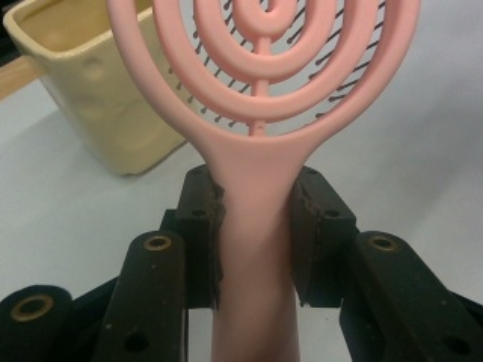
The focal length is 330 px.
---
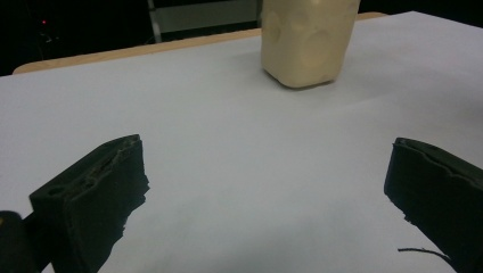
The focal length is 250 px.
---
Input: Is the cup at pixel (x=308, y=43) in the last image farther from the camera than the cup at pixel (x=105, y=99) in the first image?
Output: Yes.
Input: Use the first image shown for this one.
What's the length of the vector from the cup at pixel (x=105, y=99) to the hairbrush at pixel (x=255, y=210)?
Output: 14.3cm.
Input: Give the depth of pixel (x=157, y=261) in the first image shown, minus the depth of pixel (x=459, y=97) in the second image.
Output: -22.2cm.
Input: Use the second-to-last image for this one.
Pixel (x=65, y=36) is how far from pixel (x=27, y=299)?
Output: 22.0cm.
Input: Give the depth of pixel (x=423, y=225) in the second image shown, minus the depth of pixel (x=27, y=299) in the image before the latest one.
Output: 2.3cm.
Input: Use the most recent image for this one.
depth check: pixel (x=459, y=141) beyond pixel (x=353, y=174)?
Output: Yes.
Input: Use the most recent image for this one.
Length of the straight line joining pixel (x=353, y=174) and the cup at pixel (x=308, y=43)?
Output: 13.9cm.
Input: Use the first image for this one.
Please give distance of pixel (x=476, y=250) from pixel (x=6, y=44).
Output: 191.7cm.
